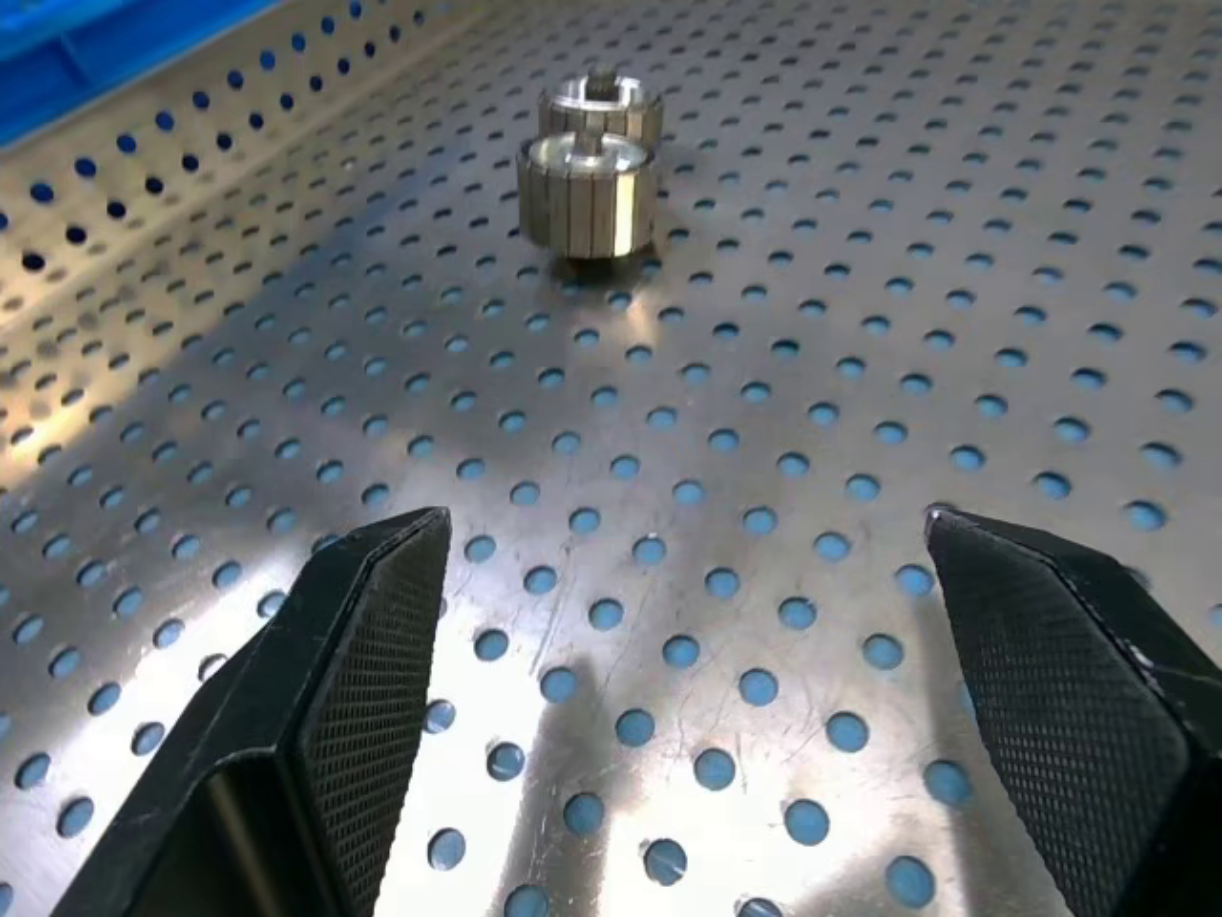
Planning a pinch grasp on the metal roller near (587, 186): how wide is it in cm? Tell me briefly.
Around 3.3 centimetres, I'd say.

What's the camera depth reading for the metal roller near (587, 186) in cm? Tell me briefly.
Estimated at 17.6 centimetres.

